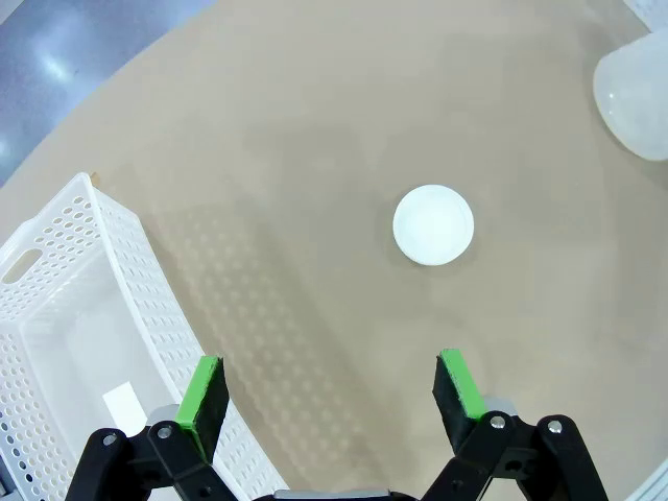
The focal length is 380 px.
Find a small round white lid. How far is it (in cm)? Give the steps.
Pixel: (432, 224)
Opposite edges: (404, 196), (461, 253)
Apparent span = sqrt((461 - 404)^2 + (253 - 196)^2) = 81 px
True span ≈ 5.3 cm
Distance = focal length * true span / apparent span = 380 * 5.3 / 81 = 24.9 cm
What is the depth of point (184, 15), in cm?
126.4
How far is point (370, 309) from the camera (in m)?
0.247
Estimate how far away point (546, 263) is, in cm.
23.9
